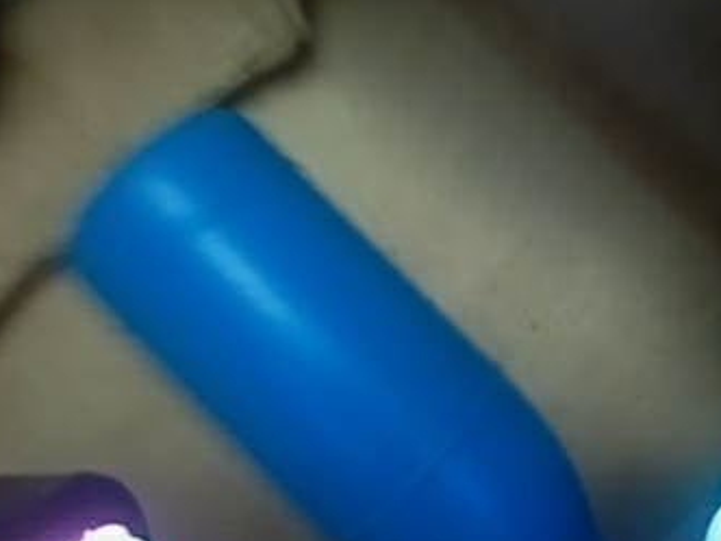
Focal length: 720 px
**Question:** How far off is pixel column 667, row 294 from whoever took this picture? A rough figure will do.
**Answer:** approximately 12cm

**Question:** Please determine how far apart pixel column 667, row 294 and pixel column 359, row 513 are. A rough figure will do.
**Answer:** approximately 6cm

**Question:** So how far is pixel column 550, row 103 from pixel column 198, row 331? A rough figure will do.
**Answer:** approximately 7cm

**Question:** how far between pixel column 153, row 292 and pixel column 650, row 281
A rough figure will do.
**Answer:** approximately 8cm

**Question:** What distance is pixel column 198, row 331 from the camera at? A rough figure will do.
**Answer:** approximately 11cm

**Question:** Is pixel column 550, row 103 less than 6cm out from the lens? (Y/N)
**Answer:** N

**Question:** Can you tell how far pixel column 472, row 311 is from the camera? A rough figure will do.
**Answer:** approximately 12cm

